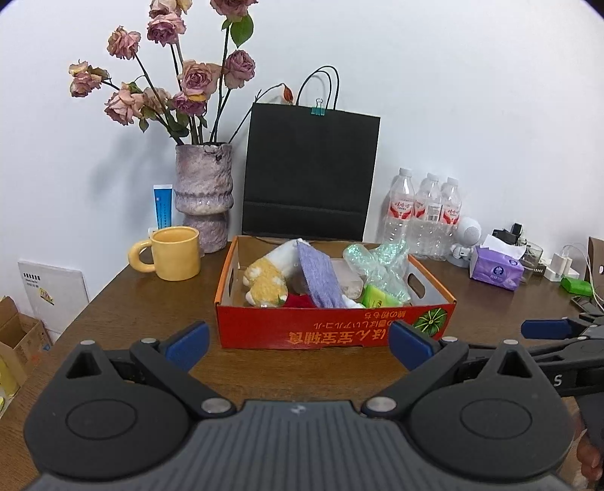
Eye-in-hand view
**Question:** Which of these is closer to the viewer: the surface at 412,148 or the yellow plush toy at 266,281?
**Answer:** the yellow plush toy at 266,281

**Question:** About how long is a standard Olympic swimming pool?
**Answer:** An Olympic swimming pool is 50 metres long.

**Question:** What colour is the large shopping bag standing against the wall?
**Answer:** Black

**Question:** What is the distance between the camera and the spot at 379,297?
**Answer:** ~0.408 metres

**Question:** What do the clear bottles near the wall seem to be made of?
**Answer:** Clear plastic

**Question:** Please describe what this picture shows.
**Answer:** A robot's grippers are in front of a brown table holding an open box of assorted items, a mug, a vase of flowers, a shopping bag, water bottles and a tissue pack.

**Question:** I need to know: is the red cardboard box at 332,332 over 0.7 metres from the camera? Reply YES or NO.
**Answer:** NO

